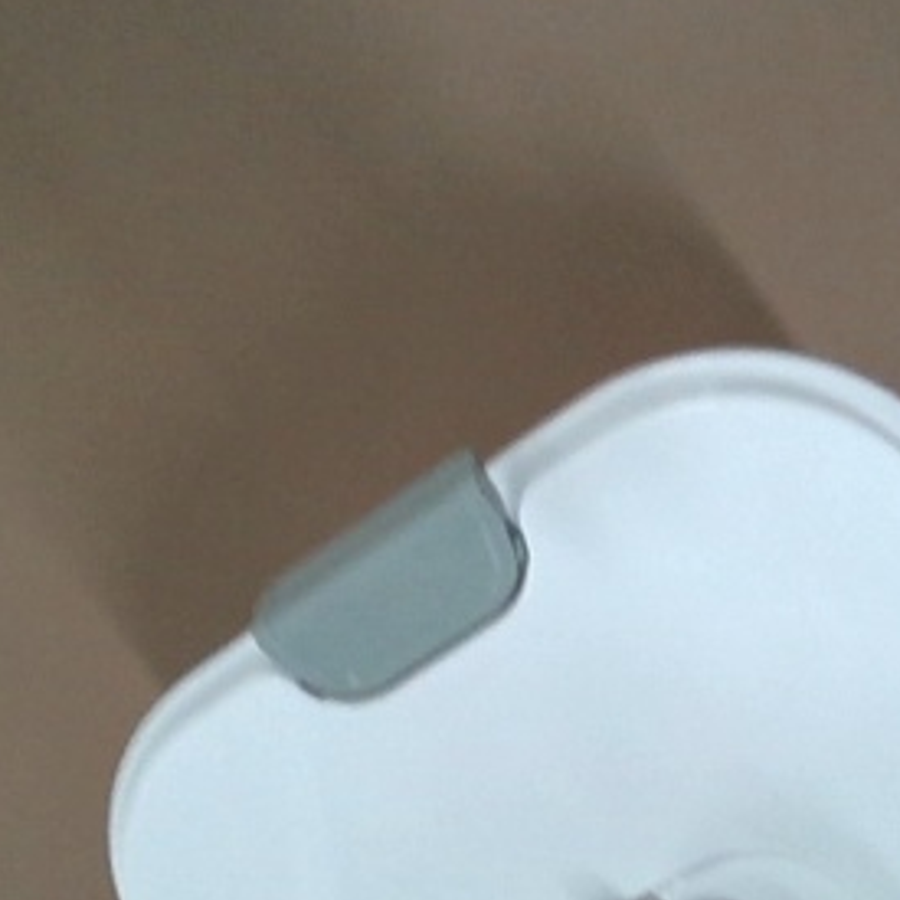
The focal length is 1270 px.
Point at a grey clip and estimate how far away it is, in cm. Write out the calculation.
Position in the image: (397, 590)
Edge pixels: (353, 530), (440, 657)
Apparent size = √((440 - 353)² + (657 - 530)²) = 154 px
True size ≈ 3.5 cm
Distance = focal length · true size / apparent size = 1270 · 3.5 / 154 = 28.9 cm
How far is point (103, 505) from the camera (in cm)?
45.6
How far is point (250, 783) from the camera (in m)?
0.302
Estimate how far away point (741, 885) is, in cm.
29.4
